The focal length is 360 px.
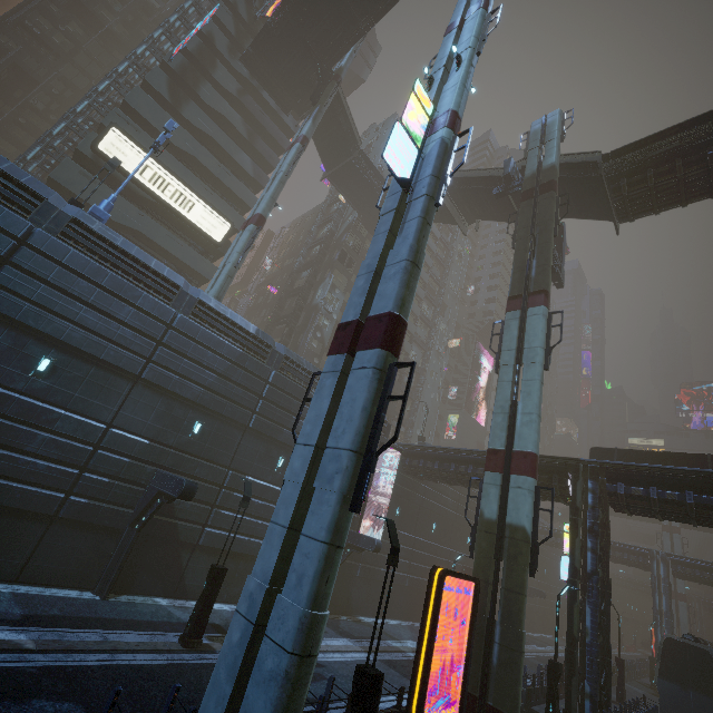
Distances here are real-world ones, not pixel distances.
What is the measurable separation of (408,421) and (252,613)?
41.8 m

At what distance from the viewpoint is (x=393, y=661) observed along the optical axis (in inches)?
694

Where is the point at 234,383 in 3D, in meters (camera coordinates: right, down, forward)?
(-6.68, 1.50, 19.53)

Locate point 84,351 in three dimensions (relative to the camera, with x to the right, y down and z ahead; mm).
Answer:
(-11282, -208, 14766)

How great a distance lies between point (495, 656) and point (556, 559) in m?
50.5

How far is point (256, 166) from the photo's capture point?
35.6 meters

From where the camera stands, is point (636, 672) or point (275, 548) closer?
point (275, 548)

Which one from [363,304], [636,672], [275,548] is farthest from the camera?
[636,672]

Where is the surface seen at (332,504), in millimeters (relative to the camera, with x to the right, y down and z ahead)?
(-486, 2997, 7238)

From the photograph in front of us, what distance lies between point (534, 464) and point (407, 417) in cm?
3911

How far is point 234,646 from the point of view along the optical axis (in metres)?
6.98

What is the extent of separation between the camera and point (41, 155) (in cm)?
2875

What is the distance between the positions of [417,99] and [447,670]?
2657cm

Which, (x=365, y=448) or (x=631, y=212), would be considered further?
(x=631, y=212)

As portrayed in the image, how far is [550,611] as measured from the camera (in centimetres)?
4906

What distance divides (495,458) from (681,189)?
1991 cm

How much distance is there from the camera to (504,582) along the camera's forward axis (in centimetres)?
1388

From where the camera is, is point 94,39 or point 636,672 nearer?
point 636,672

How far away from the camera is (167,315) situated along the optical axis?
17203mm

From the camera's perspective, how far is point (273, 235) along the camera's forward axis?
6288 cm

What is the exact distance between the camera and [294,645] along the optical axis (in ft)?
20.4

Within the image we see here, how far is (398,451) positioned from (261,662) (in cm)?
2302

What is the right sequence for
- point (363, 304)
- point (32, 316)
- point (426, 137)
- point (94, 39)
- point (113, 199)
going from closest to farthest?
point (363, 304), point (426, 137), point (32, 316), point (113, 199), point (94, 39)
